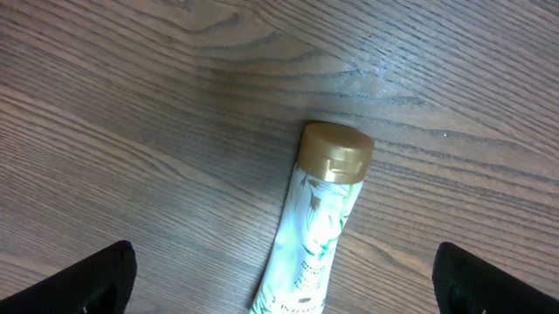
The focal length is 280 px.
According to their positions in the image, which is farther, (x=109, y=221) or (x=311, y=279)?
(x=109, y=221)

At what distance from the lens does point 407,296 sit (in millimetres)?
262

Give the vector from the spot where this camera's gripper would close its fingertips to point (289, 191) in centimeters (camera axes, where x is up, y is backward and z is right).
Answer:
(0.8, -12.2, 0.8)

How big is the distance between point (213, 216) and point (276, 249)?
62mm

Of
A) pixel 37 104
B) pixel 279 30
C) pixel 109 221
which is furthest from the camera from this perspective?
pixel 109 221

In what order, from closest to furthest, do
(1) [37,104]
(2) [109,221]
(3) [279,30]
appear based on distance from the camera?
(3) [279,30]
(1) [37,104]
(2) [109,221]

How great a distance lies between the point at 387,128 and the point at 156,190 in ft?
0.648

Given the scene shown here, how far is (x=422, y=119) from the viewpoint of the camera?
21.2 cm

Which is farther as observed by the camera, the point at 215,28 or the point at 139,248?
the point at 139,248

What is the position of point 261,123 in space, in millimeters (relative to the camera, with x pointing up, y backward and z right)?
(27, -221, -15)

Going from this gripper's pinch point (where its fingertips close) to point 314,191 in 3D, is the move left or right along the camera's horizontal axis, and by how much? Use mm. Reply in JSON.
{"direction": "right", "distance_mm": 23}

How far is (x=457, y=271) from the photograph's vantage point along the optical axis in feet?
0.261

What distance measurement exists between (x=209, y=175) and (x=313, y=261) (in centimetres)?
10.8

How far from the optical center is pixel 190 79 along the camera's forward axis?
0.214 meters

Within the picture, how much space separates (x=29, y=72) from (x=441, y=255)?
11.70 inches

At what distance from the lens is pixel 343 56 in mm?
202

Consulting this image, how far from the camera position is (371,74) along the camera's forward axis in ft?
0.671

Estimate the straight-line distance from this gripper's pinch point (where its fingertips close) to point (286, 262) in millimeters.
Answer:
138

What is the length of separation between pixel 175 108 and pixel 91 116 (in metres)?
0.072

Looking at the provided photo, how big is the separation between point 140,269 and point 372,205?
0.226m

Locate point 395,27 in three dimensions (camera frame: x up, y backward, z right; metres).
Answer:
(0.090, -0.194, 0.079)

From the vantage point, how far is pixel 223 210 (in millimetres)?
247

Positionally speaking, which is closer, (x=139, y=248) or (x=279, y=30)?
(x=279, y=30)

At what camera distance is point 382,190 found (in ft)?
0.759

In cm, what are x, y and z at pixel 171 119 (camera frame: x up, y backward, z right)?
(3.1, -22.4, -8.6)

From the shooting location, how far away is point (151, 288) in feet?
0.916

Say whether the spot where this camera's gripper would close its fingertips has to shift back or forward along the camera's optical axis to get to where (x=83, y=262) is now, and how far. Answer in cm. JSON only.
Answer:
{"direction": "back", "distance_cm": 2.0}
